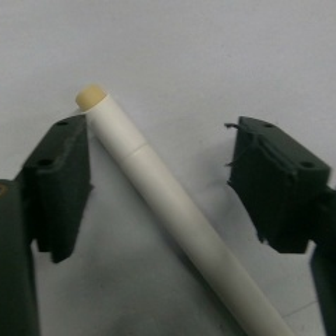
Let me know the depth of the pen at [174, 203]. Tell me briefly. Answer: 10.4cm.
Which object, the spot at pixel [261, 189] or the spot at pixel [48, 58], has more distance to the camera? Answer in a sentence. Answer: The spot at pixel [48, 58] is further away.
Is the spot at pixel [119, 205] out past 7cm from the camera? Answer: yes
what is distance of the spot at pixel [237, 173] to the camera
Tell me briefly. Answer: About 10.3cm.
Report the depth value at the spot at pixel [229, 252]. Tell me briefly. Answer: Estimated at 10.5cm.
Can you tell how far the spot at pixel [140, 230] is from the camera? Tell me briefly. Answer: Depth: 10.9cm.
what depth is the spot at pixel [263, 282] at
Answer in a sentence. Answer: It's about 11.1cm away.
